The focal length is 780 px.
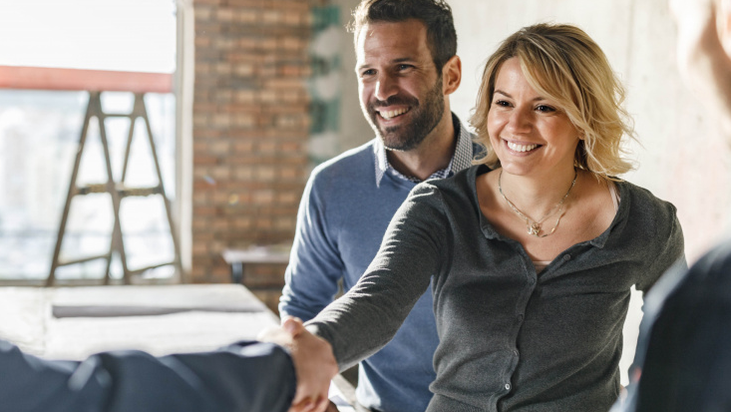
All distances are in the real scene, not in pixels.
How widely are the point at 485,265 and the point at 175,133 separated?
4.52 m

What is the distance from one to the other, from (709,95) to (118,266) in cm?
546

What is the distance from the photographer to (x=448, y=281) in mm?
1604

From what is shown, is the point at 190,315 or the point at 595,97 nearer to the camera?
the point at 595,97

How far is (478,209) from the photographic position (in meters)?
1.65

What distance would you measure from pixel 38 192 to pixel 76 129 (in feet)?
1.76

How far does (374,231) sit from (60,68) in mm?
4166

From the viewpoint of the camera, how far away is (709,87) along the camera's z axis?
78 centimetres

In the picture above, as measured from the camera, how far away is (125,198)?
5239 millimetres

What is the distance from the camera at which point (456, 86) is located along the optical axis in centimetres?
234

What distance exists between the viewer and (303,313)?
2189mm

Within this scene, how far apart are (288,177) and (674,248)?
4139mm

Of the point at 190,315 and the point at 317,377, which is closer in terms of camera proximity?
the point at 317,377

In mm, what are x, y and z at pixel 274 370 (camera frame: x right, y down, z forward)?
(-123, 223, 1042)

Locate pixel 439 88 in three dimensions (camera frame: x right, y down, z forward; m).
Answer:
(0.21, -0.33, 2.21)

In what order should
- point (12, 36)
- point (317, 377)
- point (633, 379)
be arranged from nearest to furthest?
point (633, 379) → point (317, 377) → point (12, 36)

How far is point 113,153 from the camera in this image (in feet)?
18.4

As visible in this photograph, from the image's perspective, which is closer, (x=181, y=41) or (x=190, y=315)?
(x=190, y=315)

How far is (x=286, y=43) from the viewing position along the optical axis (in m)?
5.56

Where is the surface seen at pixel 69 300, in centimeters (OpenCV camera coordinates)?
(-120, 38, 307)

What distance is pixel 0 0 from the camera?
530cm

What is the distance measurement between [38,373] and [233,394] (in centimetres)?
24

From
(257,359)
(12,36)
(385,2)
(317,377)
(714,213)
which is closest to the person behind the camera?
(257,359)
